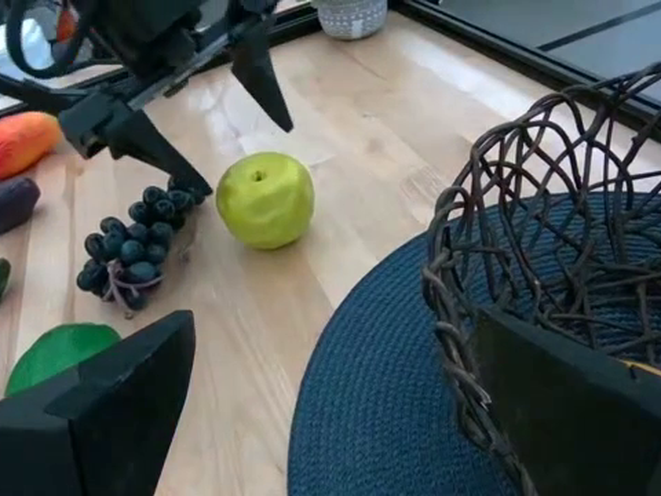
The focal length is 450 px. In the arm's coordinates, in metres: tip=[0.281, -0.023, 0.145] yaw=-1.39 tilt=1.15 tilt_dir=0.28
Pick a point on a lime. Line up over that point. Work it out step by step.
Lime: at (72, 342)
Going straight down, the gripper lands: below the image
Gap right in the image ≈ -0.163 m
Gap up in the image ≈ 0.081 m
Image right, in the arm's axes = (cos(yaw), sin(yaw)) = (cos(-1.39), sin(-1.39)) = (0.180, -0.984)
Image up, in the arm's axes = (-sin(yaw), cos(yaw)) = (0.984, 0.180)
Move = gap right × image right + gap up × image up = -0.163 × (0.180, -0.984) + 0.081 × (0.984, 0.180) = (0.050, 0.175) m
Goal = tip + move = (0.281, -0.023) + (0.050, 0.175) = (0.331, 0.152) m
Length of the move = √(0.050² + 0.175²) = 0.182 m
Lined up before the move (within 0.02 m)? 0.182 ≥ 0.02, so no
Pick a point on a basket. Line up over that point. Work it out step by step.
Basket: at (565, 236)
Going straight down, the gripper lands: below the image
Gap right in the image ≈ 0.135 m
Gap up in the image ≈ 0.136 m
Image right, in the arm's axes = (cos(yaw), sin(yaw)) = (cos(-1.39), sin(-1.39)) = (0.180, -0.984)
Image up, in the arm's axes = (-sin(yaw), cos(yaw)) = (0.984, 0.180)
Move = gap right × image right + gap up × image up = 0.135 × (0.180, -0.984) + 0.136 × (0.984, 0.180) = (0.158, -0.108) m
Goal = tip + move = (0.281, -0.023) + (0.158, -0.108) = (0.439, -0.131) m
Length of the move = √(0.158² + (-0.108)²) = 0.191 m
Lined up before the move (within 0.02 m)? 0.191 ≥ 0.02, so no
